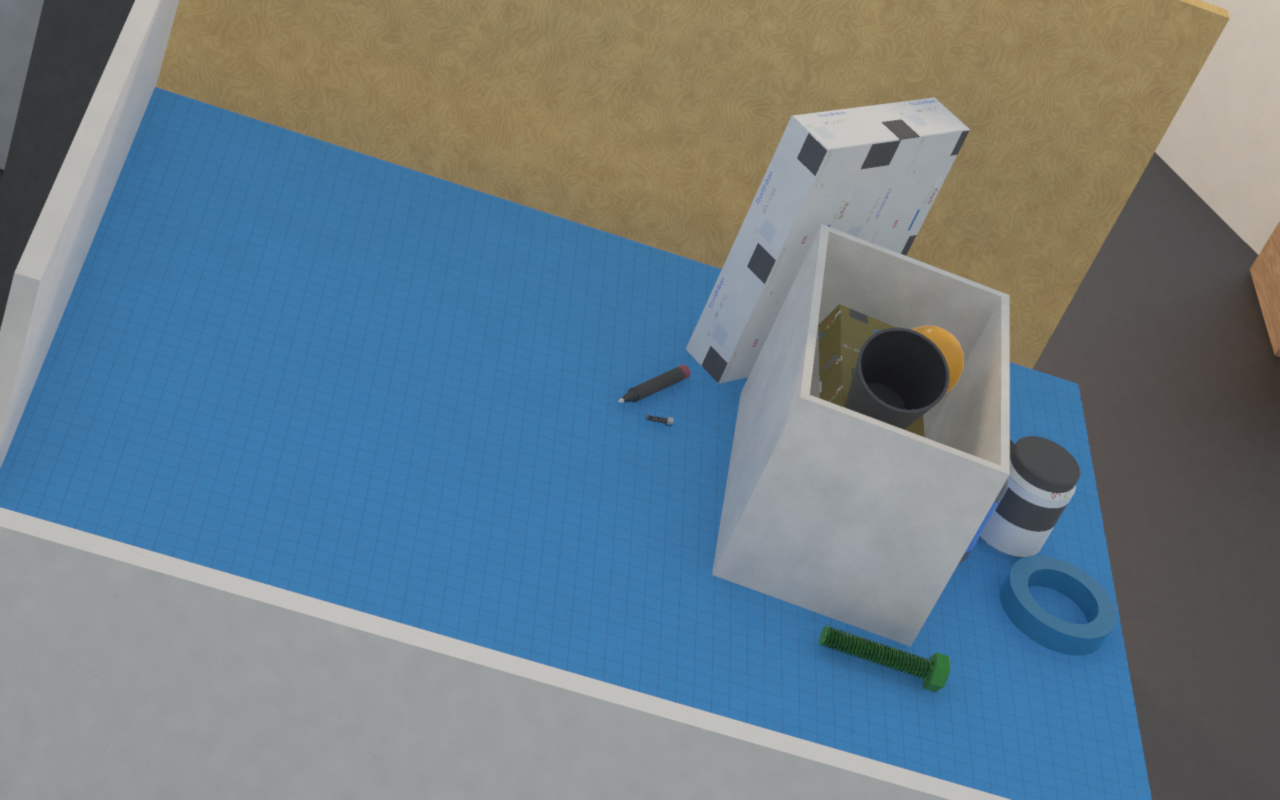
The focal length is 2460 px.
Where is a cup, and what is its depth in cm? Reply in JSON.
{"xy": [898, 377], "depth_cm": 230.5}
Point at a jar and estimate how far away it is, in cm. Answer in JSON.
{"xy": [1032, 497], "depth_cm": 241.8}
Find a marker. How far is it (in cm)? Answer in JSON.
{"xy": [656, 384], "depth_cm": 246.3}
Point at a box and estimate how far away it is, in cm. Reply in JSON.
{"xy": [833, 187], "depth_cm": 240.7}
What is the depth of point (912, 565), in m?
2.25
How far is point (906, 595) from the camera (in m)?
2.27
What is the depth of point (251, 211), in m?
2.48
